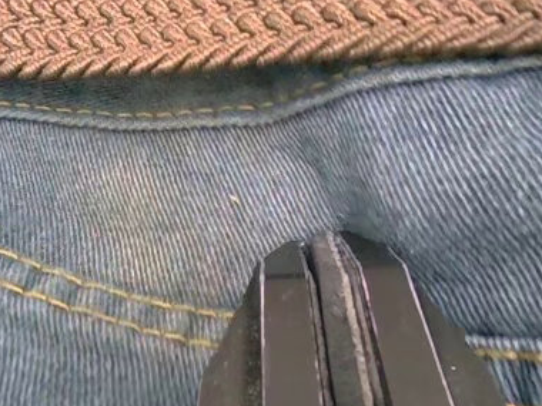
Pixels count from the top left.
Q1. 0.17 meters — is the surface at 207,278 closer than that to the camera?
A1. yes

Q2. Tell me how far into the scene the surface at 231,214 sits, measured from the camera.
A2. about 0.101 meters

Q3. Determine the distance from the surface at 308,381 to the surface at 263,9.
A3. about 0.065 meters

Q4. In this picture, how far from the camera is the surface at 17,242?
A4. about 0.102 meters

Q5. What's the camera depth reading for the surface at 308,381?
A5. about 0.061 meters

